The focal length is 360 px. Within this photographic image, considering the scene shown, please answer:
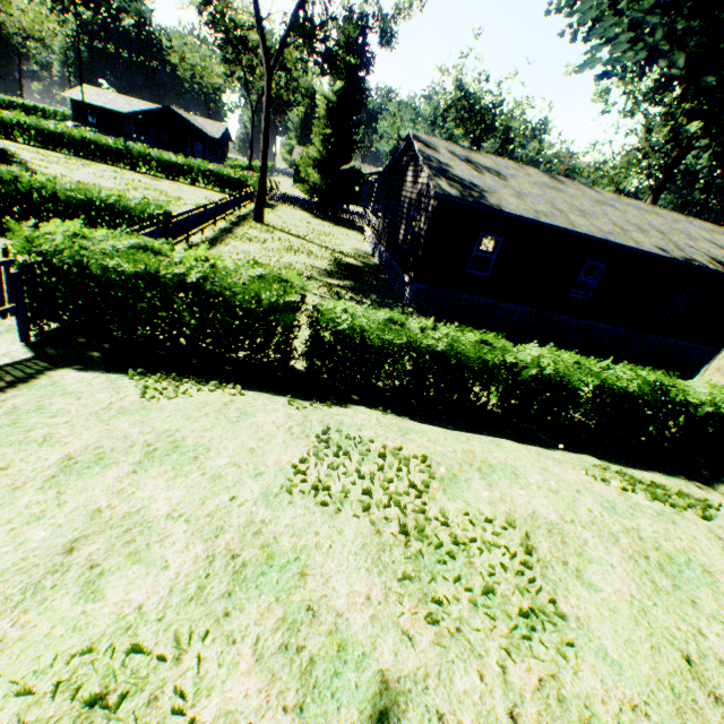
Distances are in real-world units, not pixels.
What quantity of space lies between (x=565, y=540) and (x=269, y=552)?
2.93m

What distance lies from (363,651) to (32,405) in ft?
17.2

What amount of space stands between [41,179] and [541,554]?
1716 centimetres

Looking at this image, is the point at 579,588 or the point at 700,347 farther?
the point at 700,347

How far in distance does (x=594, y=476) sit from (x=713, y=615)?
208 centimetres

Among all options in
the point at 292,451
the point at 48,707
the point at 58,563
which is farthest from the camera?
the point at 292,451

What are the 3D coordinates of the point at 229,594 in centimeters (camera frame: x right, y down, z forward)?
(-98, 171, 267)

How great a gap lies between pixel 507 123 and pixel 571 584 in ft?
192

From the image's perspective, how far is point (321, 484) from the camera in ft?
12.4

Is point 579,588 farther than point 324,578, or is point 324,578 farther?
point 579,588

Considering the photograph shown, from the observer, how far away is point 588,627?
285 cm

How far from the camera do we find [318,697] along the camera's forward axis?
2168 mm

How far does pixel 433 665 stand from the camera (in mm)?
2420

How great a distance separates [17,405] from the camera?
15.8 feet

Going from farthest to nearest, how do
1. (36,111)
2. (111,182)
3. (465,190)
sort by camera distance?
(36,111) → (111,182) → (465,190)

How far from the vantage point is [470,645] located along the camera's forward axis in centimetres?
256

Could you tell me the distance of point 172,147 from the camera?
5712 cm

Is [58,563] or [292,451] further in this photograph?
[292,451]

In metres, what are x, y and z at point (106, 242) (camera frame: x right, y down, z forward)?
(-4.73, -2.21, 6.71)

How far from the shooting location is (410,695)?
7.36ft

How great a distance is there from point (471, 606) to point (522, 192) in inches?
622

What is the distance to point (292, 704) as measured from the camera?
212 centimetres

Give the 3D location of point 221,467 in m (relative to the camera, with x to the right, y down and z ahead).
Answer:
(-1.55, 1.16, 3.97)
